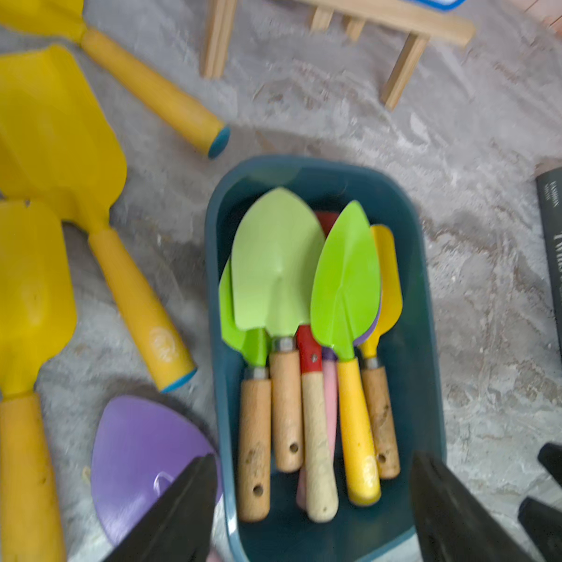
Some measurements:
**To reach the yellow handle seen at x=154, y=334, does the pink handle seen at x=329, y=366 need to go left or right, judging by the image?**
left

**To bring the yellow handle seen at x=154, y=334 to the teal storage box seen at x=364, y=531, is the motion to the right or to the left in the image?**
right

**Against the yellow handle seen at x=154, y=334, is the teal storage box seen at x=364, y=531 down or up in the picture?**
down

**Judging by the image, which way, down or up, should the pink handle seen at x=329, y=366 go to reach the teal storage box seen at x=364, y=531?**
down

